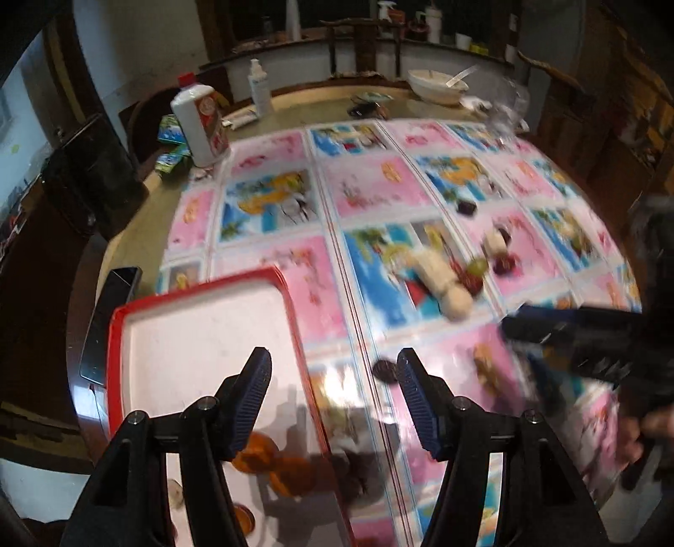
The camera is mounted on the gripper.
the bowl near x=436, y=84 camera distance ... 50.5 cm
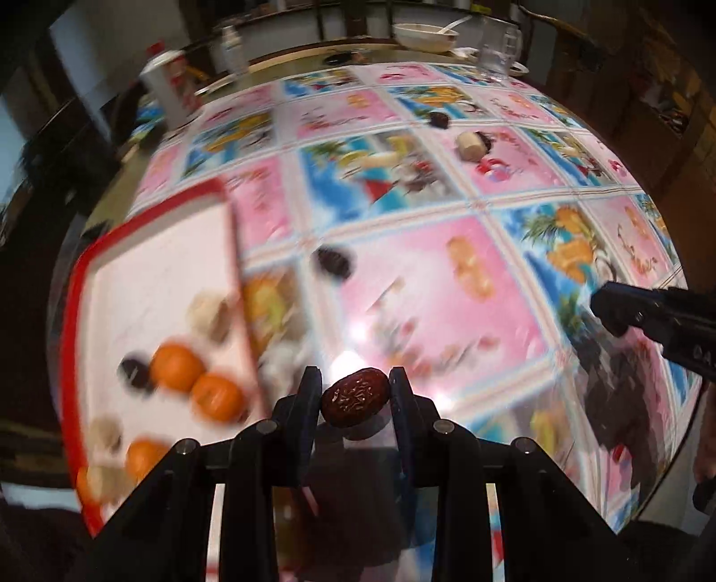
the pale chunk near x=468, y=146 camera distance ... 22.1 cm
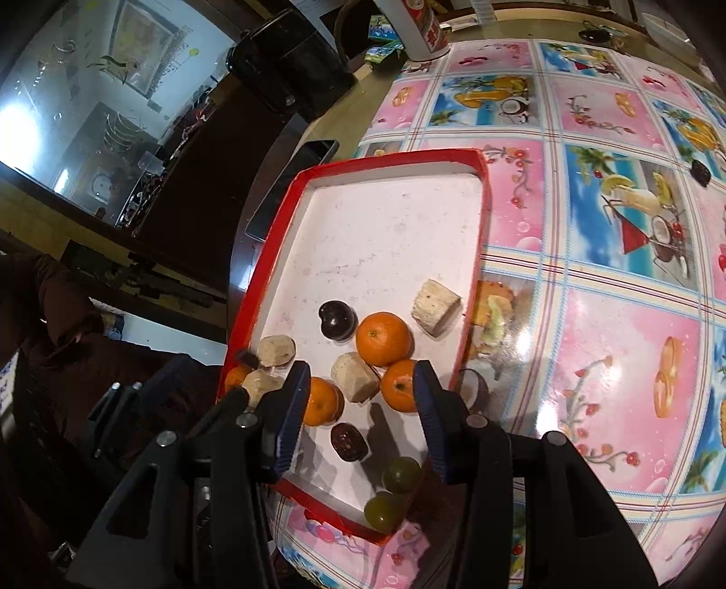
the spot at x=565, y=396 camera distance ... 13.0 cm
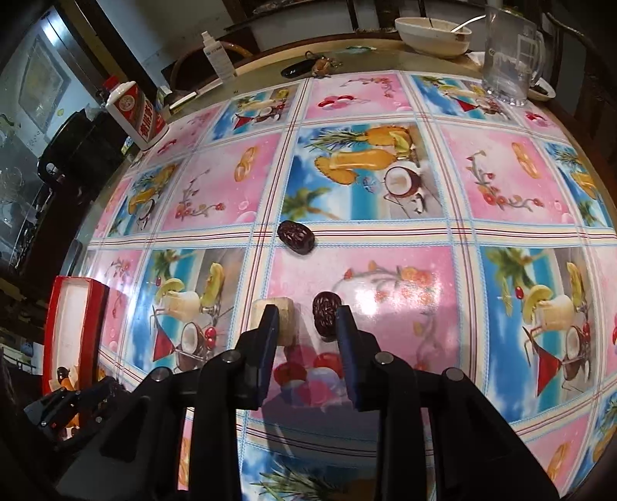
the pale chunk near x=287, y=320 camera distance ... 13.6 cm
